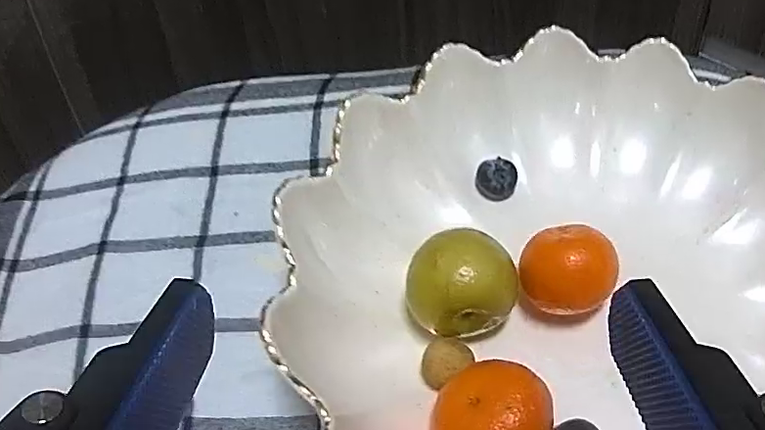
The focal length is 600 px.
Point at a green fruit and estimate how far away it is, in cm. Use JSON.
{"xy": [460, 282], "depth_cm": 23.7}
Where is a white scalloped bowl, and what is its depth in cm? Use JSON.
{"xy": [761, 245], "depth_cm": 27.6}
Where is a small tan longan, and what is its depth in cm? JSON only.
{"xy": [448, 362], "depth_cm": 23.3}
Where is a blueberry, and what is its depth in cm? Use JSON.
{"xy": [497, 176], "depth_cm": 31.7}
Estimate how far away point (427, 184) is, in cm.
31.2
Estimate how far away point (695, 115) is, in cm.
31.0
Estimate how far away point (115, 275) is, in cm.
29.1
